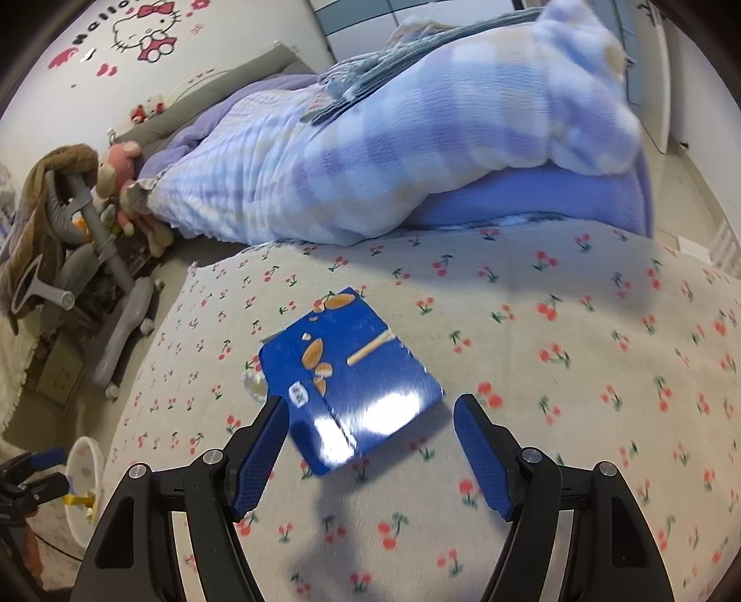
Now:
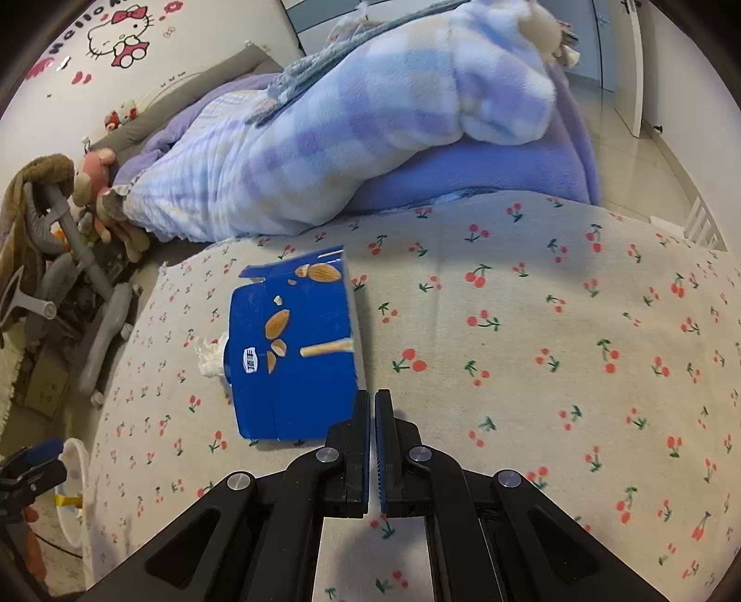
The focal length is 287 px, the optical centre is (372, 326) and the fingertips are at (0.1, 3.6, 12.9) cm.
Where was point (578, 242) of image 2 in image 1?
[640, 278]
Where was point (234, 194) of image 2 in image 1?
[281, 196]
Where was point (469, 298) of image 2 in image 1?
[542, 331]
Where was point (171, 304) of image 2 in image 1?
[203, 310]
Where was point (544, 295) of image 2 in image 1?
[610, 331]
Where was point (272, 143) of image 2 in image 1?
[334, 145]
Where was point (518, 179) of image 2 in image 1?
[586, 208]
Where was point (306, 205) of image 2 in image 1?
[367, 215]
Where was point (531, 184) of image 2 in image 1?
[598, 214]
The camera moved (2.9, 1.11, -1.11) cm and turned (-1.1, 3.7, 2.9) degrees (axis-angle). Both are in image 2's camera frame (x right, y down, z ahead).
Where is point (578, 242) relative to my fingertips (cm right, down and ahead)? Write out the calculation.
Match in image 1: (640, 278)
Lens distortion: too large to triangulate
Estimated depth ~ 13.9 cm
Right of the camera ~ 12.8 cm
Down from the camera ~ -5.2 cm
Offset = (right, down, depth) - fingertips = (12.8, -5.2, 13.9) - (0.1, 3.6, 12.9) = (12.7, -8.8, 1.0) cm
Is that point where the fingertips would close? no
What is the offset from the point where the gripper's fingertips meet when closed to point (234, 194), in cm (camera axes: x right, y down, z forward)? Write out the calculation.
Match in image 1: (281, 196)
Lens distortion: too large to triangulate
Estimated depth ~ 21.6 cm
Right of the camera ~ -12.4 cm
Down from the camera ~ -11.8 cm
Offset = (right, down, depth) - fingertips = (-12.4, -11.8, 21.6) - (0.1, 3.6, 12.9) = (-12.5, -15.4, 8.7) cm
Is that point where the fingertips would close? no
